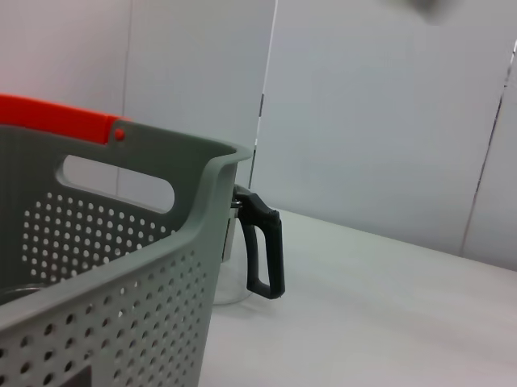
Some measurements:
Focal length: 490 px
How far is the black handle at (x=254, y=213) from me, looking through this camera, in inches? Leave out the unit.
19.5

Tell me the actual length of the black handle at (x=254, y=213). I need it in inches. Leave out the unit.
4.3

